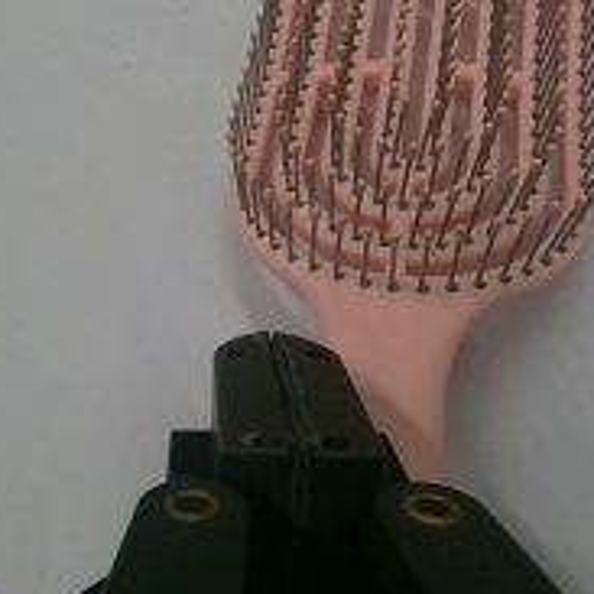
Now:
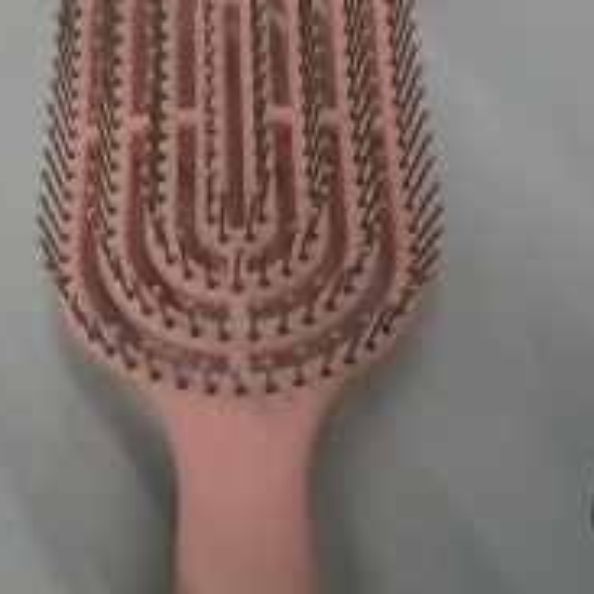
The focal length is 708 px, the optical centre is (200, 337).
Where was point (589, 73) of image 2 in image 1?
out of view
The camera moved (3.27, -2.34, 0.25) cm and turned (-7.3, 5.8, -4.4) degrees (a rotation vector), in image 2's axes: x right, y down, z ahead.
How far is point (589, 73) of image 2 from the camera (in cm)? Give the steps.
In image 1: out of view, so can't triangulate
Depth ≈ 15.2 cm
